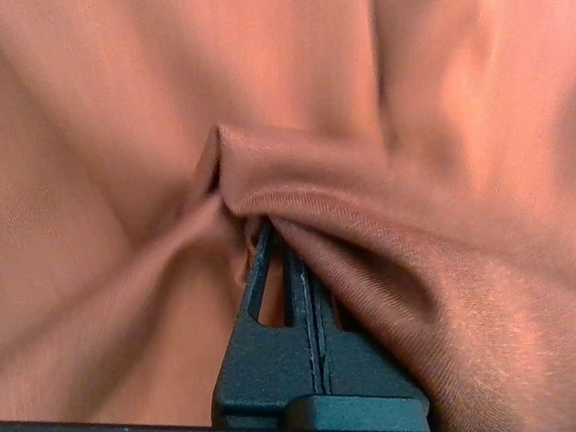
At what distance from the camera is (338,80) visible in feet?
0.483

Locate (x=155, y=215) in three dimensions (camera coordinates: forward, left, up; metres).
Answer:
(0.134, 0.046, 0.000)

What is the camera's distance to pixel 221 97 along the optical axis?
0.443ft

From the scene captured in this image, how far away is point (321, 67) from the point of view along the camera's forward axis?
0.476ft

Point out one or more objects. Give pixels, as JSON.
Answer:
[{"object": "rust cloth", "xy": [336, 198]}]

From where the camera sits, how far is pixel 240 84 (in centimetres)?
13.6

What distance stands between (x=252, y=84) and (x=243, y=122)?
1.4 cm

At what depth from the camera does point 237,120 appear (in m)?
0.138

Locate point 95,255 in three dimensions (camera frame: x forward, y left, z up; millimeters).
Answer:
(130, 66, -14)

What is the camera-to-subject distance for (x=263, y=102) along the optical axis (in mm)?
141

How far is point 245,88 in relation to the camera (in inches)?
5.40

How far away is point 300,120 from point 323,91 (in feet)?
0.046

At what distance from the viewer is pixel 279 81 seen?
0.142m
